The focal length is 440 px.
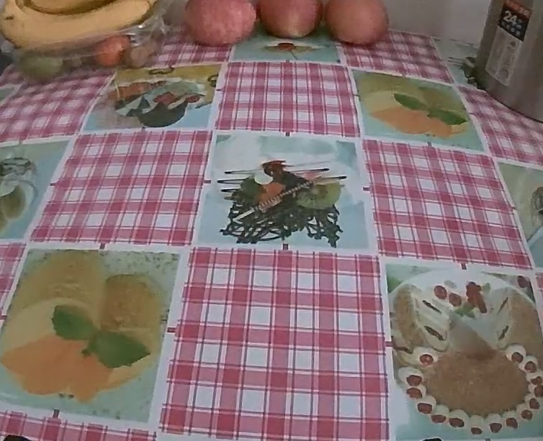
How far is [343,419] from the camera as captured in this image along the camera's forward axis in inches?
8.40

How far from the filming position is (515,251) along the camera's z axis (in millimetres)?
295

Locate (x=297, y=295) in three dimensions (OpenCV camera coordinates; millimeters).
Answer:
(16, 45, 264)

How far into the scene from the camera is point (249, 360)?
0.769ft

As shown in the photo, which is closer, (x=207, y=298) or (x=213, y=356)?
(x=213, y=356)

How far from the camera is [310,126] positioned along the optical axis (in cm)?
37.4

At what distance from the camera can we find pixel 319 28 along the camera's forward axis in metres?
0.53

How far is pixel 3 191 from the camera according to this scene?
32.4 centimetres

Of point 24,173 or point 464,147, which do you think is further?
point 464,147

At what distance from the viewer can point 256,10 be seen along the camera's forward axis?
19.22 inches

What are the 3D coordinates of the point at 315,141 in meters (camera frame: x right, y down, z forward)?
(0.036, -0.066, 0.361)

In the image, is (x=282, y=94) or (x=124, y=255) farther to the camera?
(x=282, y=94)

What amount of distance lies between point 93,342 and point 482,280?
0.25m

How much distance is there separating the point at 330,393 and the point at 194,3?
416 millimetres

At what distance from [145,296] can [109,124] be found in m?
0.19

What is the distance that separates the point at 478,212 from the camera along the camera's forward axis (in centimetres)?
31.8

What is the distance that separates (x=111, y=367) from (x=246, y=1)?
0.41m

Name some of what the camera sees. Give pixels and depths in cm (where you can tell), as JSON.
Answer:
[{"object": "clear bowl", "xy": [68, 55]}, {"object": "checked tablecloth", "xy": [276, 321], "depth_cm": 25.2}]
